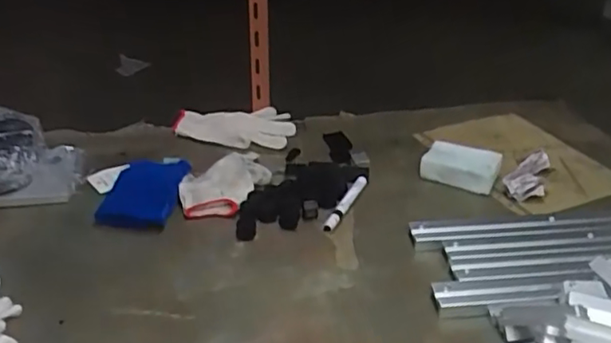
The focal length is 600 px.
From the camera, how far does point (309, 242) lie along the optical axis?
0.839 meters

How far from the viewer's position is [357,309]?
0.721 metres

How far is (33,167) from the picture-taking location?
2.820 feet

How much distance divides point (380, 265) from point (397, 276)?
3.2 cm

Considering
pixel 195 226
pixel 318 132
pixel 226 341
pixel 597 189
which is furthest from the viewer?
pixel 318 132

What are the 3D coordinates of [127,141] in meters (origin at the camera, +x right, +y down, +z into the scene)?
(-0.309, -0.052, 1.044)

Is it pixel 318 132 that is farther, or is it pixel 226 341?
pixel 318 132

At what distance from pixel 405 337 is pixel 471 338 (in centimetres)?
7.2

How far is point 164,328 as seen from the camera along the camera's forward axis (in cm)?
68.9

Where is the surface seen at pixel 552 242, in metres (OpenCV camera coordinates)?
(0.324, 0.093, 0.798)

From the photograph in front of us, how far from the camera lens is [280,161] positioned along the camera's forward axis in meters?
1.017

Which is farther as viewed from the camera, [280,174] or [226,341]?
[280,174]

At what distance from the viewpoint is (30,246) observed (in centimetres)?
79.3

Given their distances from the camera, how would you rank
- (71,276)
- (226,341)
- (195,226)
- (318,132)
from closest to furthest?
(226,341), (71,276), (195,226), (318,132)

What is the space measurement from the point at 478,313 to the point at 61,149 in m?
0.699

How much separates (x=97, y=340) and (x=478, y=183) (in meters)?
0.590

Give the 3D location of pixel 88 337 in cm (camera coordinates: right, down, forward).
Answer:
(-24.3, 18.5, 67.1)

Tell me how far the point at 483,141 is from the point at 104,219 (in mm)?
689

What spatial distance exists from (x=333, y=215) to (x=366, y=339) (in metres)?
0.232

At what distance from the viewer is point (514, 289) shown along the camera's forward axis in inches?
28.73

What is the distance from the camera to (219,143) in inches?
42.59

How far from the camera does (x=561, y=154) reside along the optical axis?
3.289 ft

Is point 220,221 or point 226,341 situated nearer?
point 226,341
